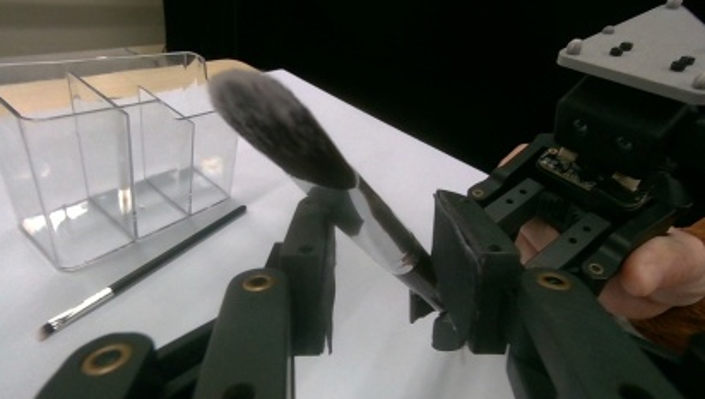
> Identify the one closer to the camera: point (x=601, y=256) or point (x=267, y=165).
Point (x=601, y=256)
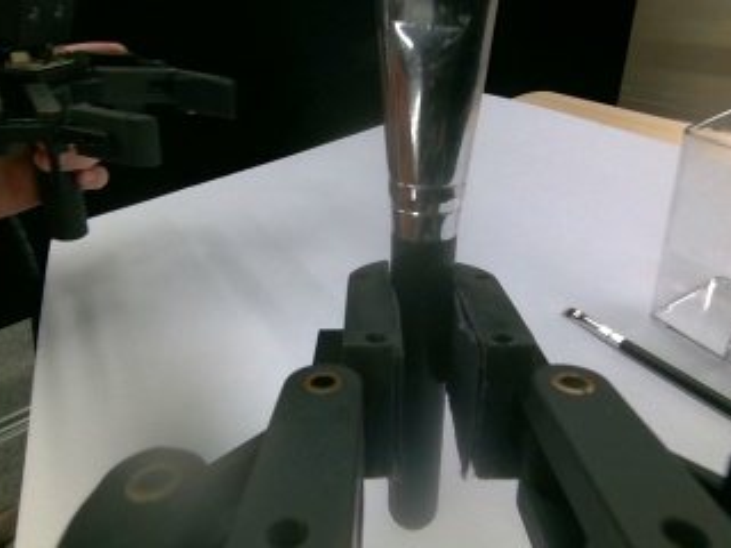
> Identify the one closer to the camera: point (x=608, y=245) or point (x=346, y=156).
Point (x=608, y=245)
